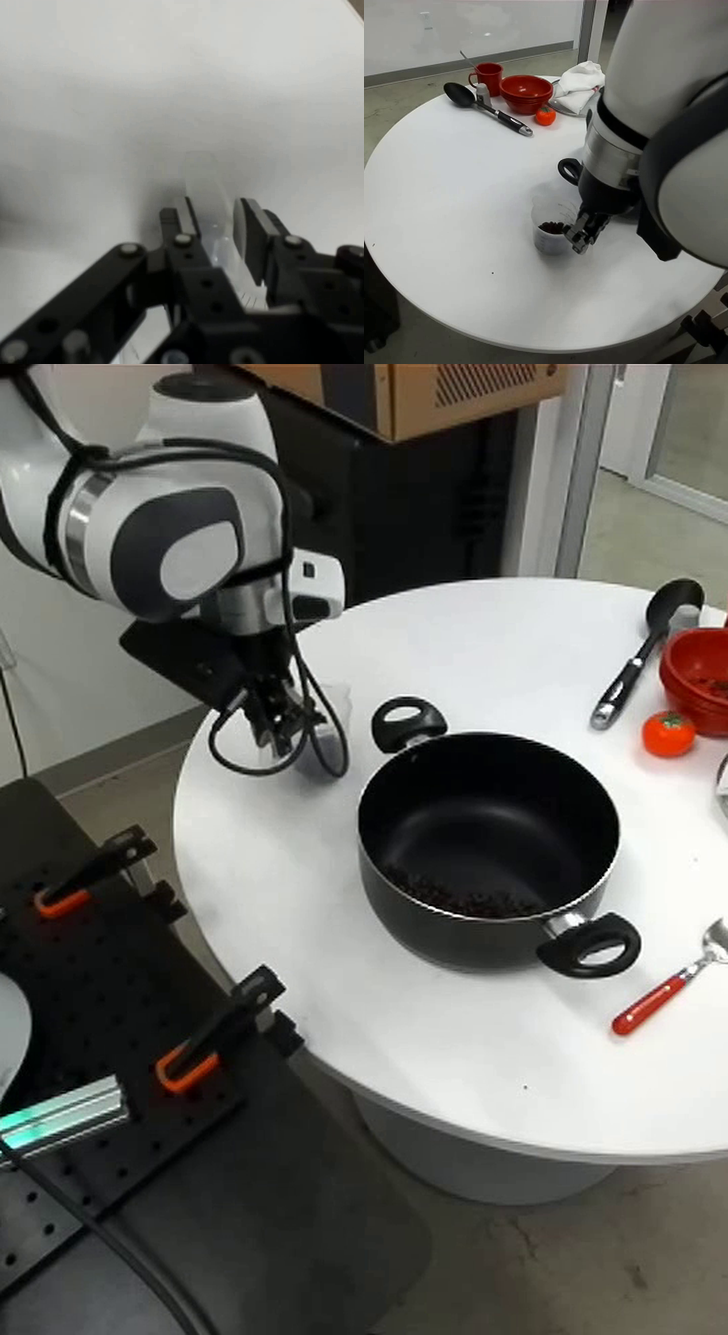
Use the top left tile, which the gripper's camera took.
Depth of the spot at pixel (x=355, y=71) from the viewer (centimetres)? Roughly 23.5 centimetres.
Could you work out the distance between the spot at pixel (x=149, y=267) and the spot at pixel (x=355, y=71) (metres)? Roughly 0.188 metres.
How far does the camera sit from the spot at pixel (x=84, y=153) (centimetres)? Roughly 23.3 centimetres.
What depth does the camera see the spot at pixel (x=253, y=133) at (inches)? Roughly 9.6 inches.
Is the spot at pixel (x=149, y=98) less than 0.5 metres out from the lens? Yes.
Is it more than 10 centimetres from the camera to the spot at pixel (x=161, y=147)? Yes.
